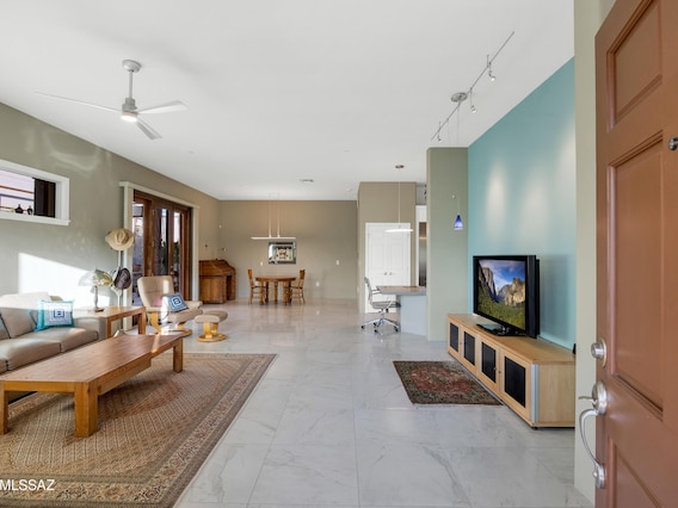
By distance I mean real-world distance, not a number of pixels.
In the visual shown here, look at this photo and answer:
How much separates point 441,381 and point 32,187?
209 inches

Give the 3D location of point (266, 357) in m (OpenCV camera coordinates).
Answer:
(-0.90, 1.28, 4.24)

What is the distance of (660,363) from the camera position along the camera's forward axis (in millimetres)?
754

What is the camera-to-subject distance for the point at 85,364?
2.72 meters

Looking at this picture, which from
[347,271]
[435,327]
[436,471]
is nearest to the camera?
[436,471]

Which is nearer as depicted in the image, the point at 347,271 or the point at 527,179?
the point at 527,179

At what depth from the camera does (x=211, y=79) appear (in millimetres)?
3123

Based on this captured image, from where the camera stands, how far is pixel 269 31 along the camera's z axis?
97.0 inches

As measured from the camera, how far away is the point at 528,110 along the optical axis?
3455 mm

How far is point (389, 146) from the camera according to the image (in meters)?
5.03

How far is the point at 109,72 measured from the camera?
2987 millimetres

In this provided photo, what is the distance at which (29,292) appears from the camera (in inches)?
153

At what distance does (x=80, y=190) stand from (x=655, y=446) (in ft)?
19.7

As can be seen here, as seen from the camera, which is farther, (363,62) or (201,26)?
(363,62)

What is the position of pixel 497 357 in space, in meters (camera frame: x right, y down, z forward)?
(1.41, 0.92, 3.08)

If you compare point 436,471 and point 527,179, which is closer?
point 436,471

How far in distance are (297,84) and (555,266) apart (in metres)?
2.84

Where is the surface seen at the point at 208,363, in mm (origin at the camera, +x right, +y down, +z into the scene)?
(-1535, 1282, 4006)

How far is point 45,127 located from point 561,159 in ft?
18.6

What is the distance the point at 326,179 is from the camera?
7.29 m

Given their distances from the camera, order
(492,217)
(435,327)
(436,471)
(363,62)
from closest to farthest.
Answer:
1. (436,471)
2. (363,62)
3. (492,217)
4. (435,327)

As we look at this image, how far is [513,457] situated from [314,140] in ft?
13.5

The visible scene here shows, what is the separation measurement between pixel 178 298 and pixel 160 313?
0.40 m
